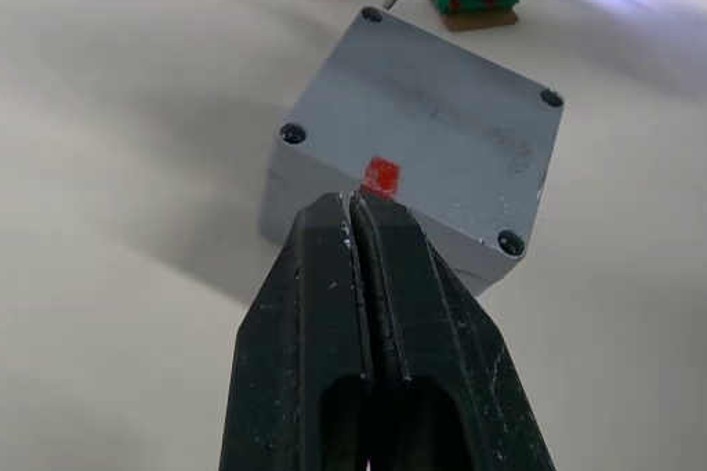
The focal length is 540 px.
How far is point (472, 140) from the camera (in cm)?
16.7
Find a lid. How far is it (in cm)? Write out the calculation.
Position in the image: (431, 133)
Edge pixels: (314, 79), (546, 171)
Apparent span = √((546 − 314)² + (171 − 79)²) = 250 px
True span ≈ 7.7 cm
Depth = focal length × true span / apparent span = 540 × 7.7 / 250 = 16.6 cm
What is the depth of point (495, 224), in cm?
15.1
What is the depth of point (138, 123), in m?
0.212
